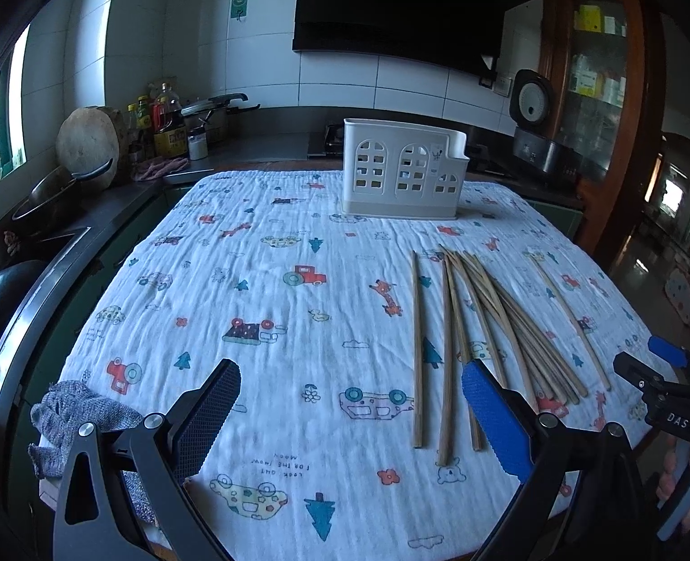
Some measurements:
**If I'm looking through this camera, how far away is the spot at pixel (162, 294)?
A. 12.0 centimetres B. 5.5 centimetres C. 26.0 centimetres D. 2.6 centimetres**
C. 26.0 centimetres

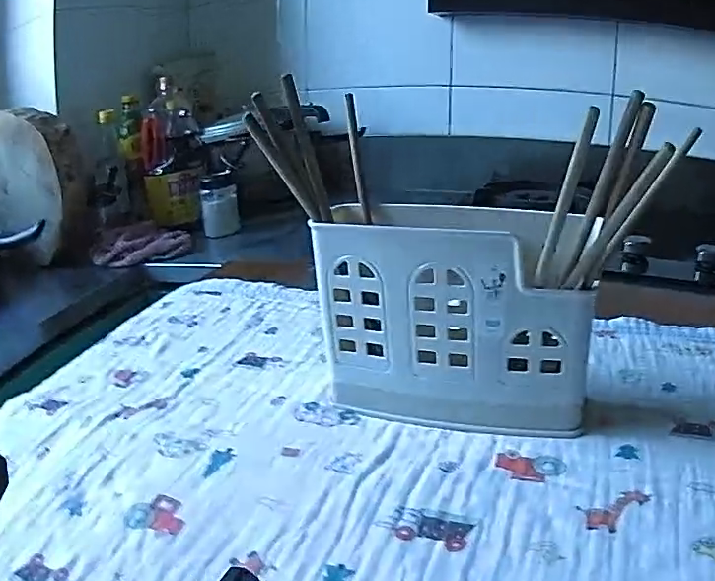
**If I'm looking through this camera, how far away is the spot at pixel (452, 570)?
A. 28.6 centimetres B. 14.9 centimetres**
A. 28.6 centimetres

